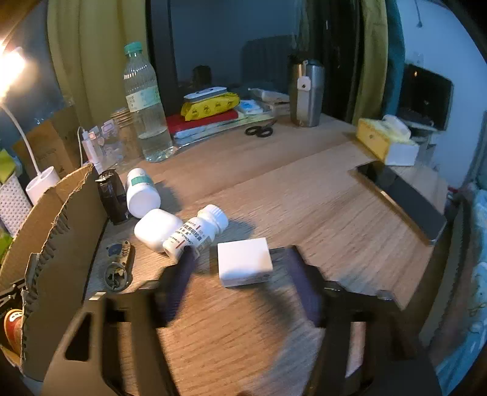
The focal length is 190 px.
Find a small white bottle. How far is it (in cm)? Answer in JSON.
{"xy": [200, 230], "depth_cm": 15.6}
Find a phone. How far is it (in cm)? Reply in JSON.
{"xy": [401, 194], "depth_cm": 18.5}
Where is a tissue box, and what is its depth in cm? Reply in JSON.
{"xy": [391, 151], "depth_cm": 23.5}
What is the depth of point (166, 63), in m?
0.41
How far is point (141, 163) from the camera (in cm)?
33.3
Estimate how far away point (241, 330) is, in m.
0.11
